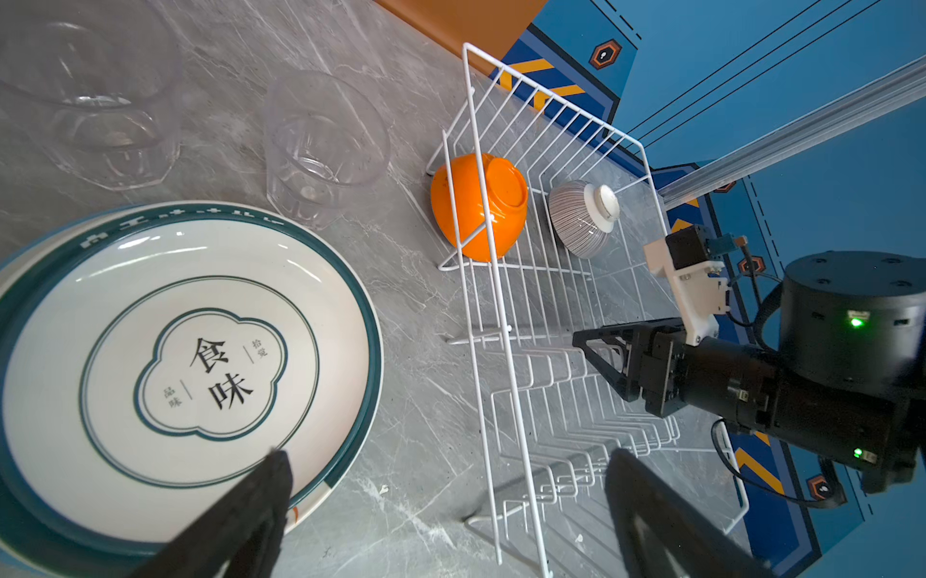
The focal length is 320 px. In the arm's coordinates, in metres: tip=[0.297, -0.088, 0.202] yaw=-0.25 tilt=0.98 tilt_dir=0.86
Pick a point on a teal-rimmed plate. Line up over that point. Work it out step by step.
Teal-rimmed plate: pixel (175, 360)
Where the gripper would land: (317, 443)
Offset right in the image ≈ -0.085 m
Offset up in the image ≈ 0.045 m
Image right, in the arm's axes = (cos(yaw), sin(yaw)) = (cos(-0.25), sin(-0.25)) = (0.969, -0.247)
Image up, in the arm's axes = (-sin(yaw), cos(yaw)) = (0.247, 0.969)
Move = offset right × image right + offset up × image up = -0.085 × (0.969, -0.247) + 0.045 × (0.247, 0.969) = (-0.071, 0.065) m
Target = tip + move = (0.297, -0.088) + (-0.071, 0.065) = (0.226, -0.023) m
Length of the move = √((-0.071)² + 0.065²) = 0.096 m
Lined up before the move (within 0.02 m)? 0.096 ≥ 0.02, so no
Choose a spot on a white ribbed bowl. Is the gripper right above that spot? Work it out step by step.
White ribbed bowl: pixel (584, 217)
Where the gripper would land: (317, 443)
Offset right in the image ≈ 0.306 m
Offset up in the image ≈ 0.252 m
Image right, in the arm's axes = (cos(yaw), sin(yaw)) = (cos(-0.25), sin(-0.25)) = (0.969, -0.247)
Image up, in the arm's axes = (-sin(yaw), cos(yaw)) = (0.247, 0.969)
Move = offset right × image right + offset up × image up = 0.306 × (0.969, -0.247) + 0.252 × (0.247, 0.969) = (0.359, 0.169) m
Target = tip + move = (0.297, -0.088) + (0.359, 0.169) = (0.656, 0.081) m
Length of the move = √(0.359² + 0.169²) = 0.397 m
Lined up (within 0.02 m)? 0.397 ≥ 0.02, so no
